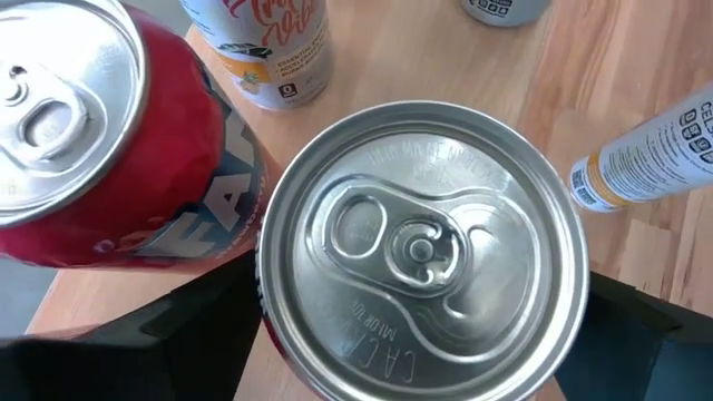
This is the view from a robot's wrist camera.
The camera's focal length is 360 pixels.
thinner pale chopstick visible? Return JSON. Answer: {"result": false}
Could you estimate how far point column 664, row 265 is from the camera? Measure in m. Return JSON. Answer: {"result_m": 0.32}
